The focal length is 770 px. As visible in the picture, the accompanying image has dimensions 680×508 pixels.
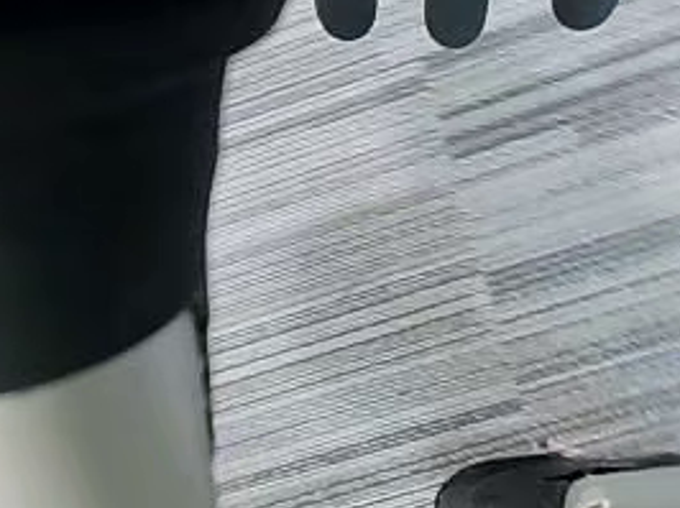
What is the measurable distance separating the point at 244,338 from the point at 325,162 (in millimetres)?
152

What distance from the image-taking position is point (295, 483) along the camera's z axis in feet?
1.872

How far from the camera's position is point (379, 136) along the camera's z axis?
61.0 centimetres

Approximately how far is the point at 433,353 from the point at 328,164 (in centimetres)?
17.0

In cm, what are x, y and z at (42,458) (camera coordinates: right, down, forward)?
(-2.6, 1.8, 7.2)

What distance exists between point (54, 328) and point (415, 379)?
1.680 ft

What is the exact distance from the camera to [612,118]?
56.6 centimetres

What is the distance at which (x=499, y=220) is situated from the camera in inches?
22.59

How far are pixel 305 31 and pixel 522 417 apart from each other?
357 mm

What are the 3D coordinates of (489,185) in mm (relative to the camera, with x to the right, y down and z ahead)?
(114, -53, 580)

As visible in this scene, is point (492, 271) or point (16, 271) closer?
point (16, 271)

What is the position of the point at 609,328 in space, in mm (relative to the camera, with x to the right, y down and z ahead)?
(190, 52, 544)

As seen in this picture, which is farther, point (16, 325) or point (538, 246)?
point (538, 246)

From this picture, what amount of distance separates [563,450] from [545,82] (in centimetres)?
27.1

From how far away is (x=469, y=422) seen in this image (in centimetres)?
55.5

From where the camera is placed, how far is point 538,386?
548mm

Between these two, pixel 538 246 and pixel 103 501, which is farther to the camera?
pixel 538 246

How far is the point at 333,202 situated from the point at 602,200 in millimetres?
204

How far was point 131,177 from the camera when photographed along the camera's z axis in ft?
0.216

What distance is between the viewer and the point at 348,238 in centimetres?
60.0

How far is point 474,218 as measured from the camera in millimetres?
579
